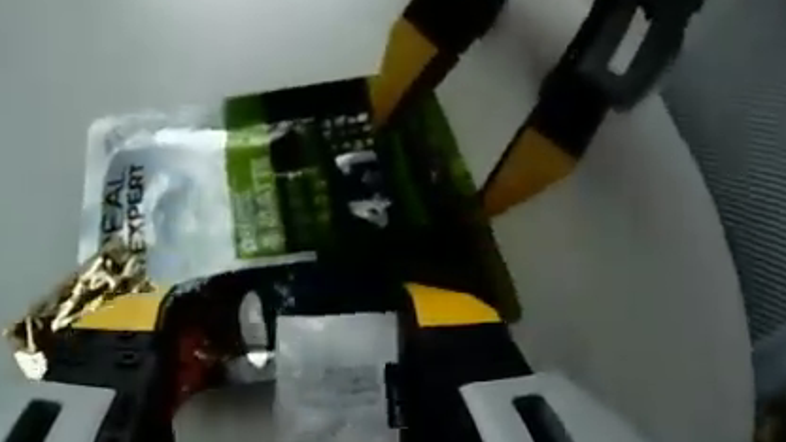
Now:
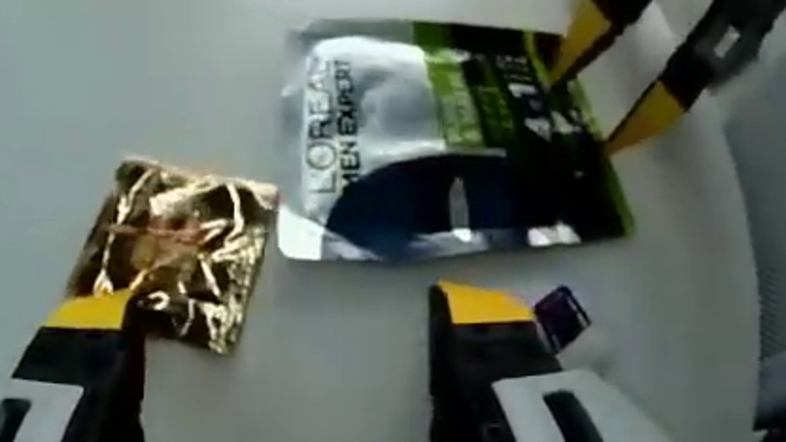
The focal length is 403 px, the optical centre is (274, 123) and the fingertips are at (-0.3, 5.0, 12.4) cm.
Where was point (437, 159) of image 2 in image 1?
[229, 277]
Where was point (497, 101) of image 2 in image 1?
[313, 185]
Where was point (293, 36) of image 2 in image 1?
[99, 141]
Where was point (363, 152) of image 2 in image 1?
[153, 276]
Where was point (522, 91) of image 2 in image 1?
[354, 162]
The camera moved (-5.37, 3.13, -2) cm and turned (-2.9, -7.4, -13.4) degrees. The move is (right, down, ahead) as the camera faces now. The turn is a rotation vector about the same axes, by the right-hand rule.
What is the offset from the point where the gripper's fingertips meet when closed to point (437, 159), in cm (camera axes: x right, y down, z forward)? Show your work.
Match in image 1: (229, 277)
Lens distortion: too large to triangulate
Depth ≈ 14.4 cm
Right of the camera ≈ 6.2 cm
Down from the camera ≈ 1.4 cm
Offset = (right, down, depth) − fingertips = (6.2, 1.4, 14.4) − (-0.3, 5.0, 12.4) = (6.5, -3.6, 2.0) cm
Between the fingers? no
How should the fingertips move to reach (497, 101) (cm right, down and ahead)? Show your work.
Match in image 1: (313, 185)
Lens distortion: too large to triangulate
Depth ≈ 15.8 cm
Right of the camera ≈ 9.9 cm
Down from the camera ≈ -1.0 cm
Offset = (right, down, depth) − fingertips = (9.9, -1.0, 15.8) − (-0.3, 5.0, 12.4) = (10.2, -6.0, 3.4) cm
Between the fingers? no
